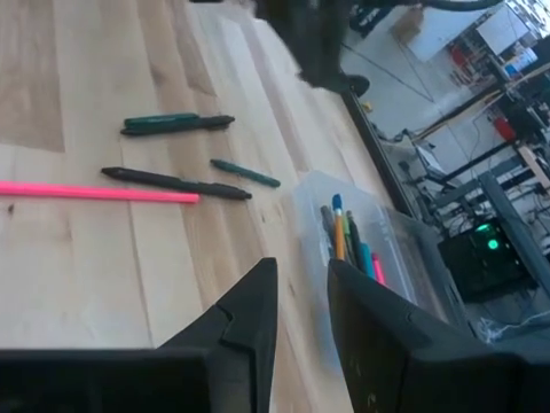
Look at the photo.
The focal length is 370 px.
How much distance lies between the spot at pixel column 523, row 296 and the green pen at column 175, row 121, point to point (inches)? That's roughly 122.6 in.
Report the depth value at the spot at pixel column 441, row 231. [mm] Close to 3063 mm.
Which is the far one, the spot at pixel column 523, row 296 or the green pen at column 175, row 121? The spot at pixel column 523, row 296, it's more distant.
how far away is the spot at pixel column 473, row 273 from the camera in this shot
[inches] The camera is 104.7 in from the spot at pixel column 473, row 273.
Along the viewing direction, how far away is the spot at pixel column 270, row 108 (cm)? It's about 50.2 cm away.
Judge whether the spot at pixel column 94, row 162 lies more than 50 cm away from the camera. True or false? false
